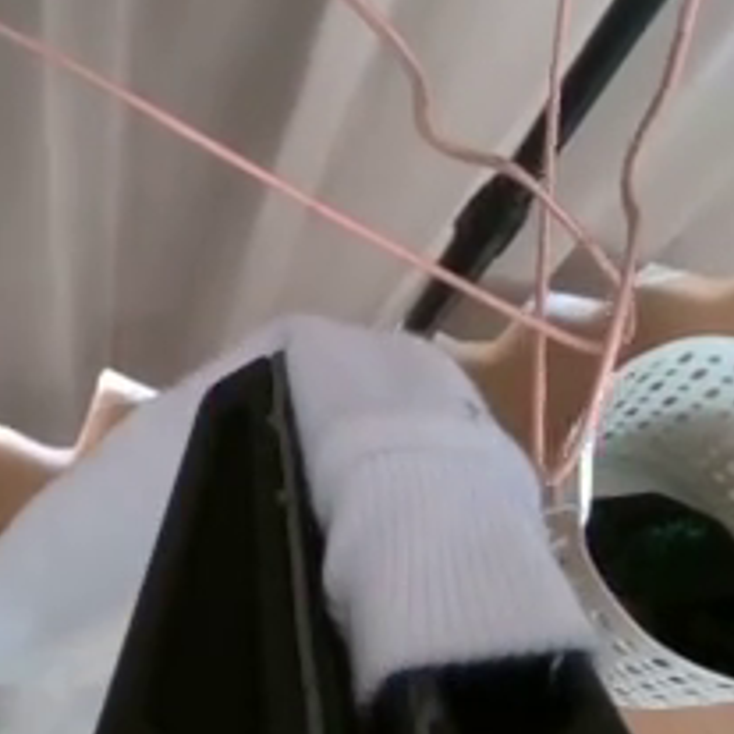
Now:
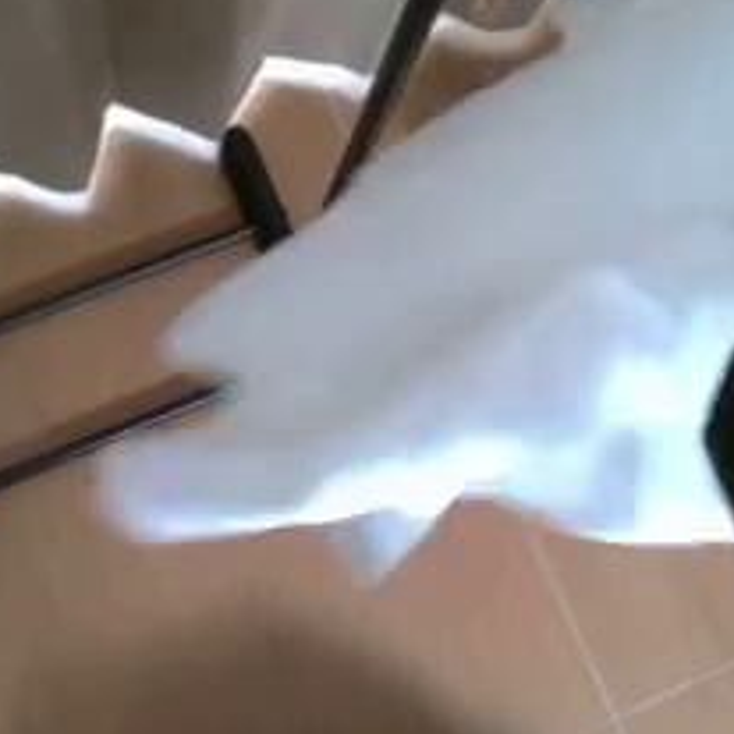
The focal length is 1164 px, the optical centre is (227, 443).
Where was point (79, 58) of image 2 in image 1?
[84, 327]
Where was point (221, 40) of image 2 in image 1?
[217, 322]
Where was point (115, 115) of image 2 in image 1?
[108, 379]
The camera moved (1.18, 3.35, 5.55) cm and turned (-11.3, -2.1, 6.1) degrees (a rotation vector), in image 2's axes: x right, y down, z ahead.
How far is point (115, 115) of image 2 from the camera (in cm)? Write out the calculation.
In image 1: (108, 379)
Lens distortion: small
With the camera's turn undone = (108, 379) rotated by (11.3, 2.1, -6.1) degrees = (129, 155)
Disparity in y = 155 − 115 = 40 px
Pixels from centre = 155 − 443 = -288 px
Depth = (focal length × move down − pixels from centre × move ahead) ÷ disparity = (1164 × 3.35 − (-288) × 5.55) ÷ 40 = (3899.4 − (-1598.4)) ÷ 40 = 5497.8 ÷ 40 = 137.4 cm
